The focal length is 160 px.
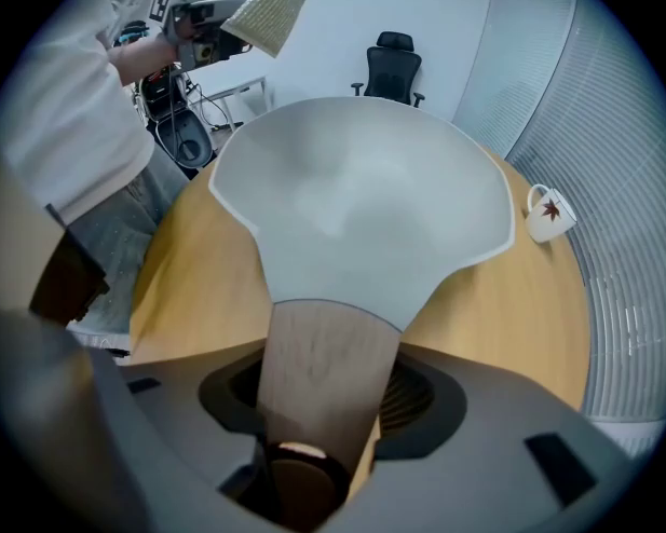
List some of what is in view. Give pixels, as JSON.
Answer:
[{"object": "black office chair", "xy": [392, 66]}]

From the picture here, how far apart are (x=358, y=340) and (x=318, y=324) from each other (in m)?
0.018

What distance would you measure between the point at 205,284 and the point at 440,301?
287mm

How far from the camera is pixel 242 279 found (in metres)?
0.179

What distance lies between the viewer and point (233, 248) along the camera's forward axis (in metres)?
0.196

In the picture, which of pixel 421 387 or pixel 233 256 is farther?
pixel 233 256

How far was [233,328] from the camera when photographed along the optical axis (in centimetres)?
15.7

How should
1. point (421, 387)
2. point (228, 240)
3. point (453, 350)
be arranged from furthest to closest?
point (228, 240) > point (453, 350) > point (421, 387)

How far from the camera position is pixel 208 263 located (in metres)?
0.189

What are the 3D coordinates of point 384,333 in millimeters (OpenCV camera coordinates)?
(22, 29, 66)

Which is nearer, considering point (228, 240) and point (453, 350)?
point (453, 350)

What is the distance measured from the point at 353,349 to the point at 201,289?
210 mm

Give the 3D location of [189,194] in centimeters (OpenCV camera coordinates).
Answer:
(-28.9, -14.1, 24.6)

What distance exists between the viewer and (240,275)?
181 millimetres

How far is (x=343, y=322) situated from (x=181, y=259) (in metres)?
0.264

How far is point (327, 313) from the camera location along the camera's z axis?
0.067 meters

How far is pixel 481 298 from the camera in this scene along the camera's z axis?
0.163 m

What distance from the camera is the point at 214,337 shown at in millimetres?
151
